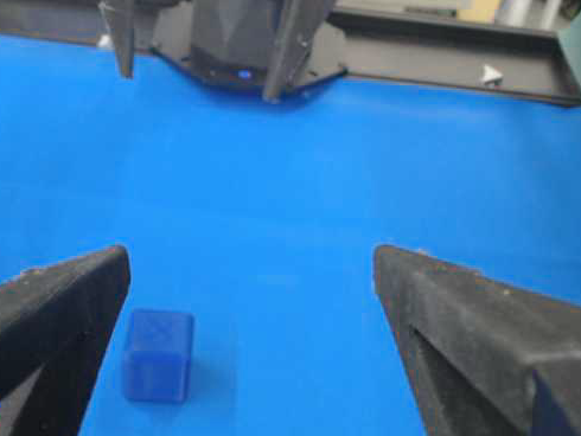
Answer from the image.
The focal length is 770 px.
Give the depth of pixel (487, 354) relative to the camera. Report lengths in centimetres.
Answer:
Maybe 9.8 centimetres.
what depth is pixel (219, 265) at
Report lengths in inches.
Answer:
Close to 21.8 inches.
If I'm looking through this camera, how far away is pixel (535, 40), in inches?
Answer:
That's 34.7 inches.
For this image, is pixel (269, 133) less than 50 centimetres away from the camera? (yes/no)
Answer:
No.
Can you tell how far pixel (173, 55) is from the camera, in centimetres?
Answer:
It's roughly 73.9 centimetres from the lens.
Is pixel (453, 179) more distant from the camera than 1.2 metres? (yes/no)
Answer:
No.
